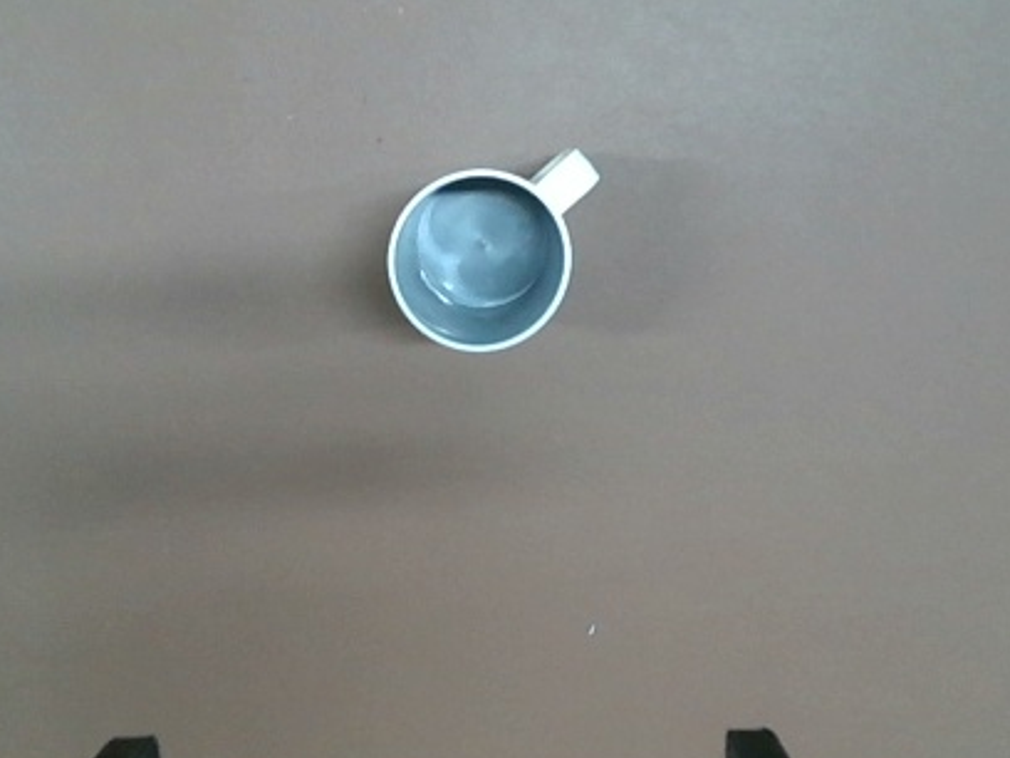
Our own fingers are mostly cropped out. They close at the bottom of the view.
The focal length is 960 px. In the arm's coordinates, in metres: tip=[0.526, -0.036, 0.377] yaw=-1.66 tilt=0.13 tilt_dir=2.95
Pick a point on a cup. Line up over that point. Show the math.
Cup: pixel (481, 243)
Where the gripper would land: (493, 336)
Error right in the picture ~ -0.005 m
Error up in the picture ~ 0.052 m
Picture right, in the arm's axes = (cos(yaw), sin(yaw)) = (cos(-1.66), sin(-1.66)) = (-0.089, -0.996)
Picture up, in the arm's axes = (-sin(yaw), cos(yaw)) = (0.996, -0.089)
Move = error right * picture right + error up * picture up = -0.005 * (-0.089, -0.996) + 0.052 * (0.996, -0.089) = (0.052, 0.000) m
New position = tip + move = (0.526, -0.036) + (0.052, 0.000) = (0.578, -0.036) m
Distance to move = sqrt(0.052**2 + 0.000**2) = 0.052 m
Already lined up (within 0.02 m)? 0.052 >= 0.02, so no
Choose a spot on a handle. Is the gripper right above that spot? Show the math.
Handle: pixel (568, 177)
Where the gripper would land: (493, 336)
Error right in the picture ~ 0.040 m
Error up in the picture ~ 0.087 m
Picture right, in the arm's axes = (cos(yaw), sin(yaw)) = (cos(-1.66), sin(-1.66)) = (-0.089, -0.996)
Picture up, in the arm's axes = (-sin(yaw), cos(yaw)) = (0.996, -0.089)
Move = error right * picture right + error up * picture up = 0.040 * (-0.089, -0.996) + 0.087 * (0.996, -0.089) = (0.083, -0.048) m
New position = tip + move = (0.526, -0.036) + (0.083, -0.048) = (0.609, -0.084) m
Distance to move = sqrt(0.083**2 + (-0.048)**2) = 0.096 m
Lined up (within 0.02 m)? 0.096 >= 0.02, so no
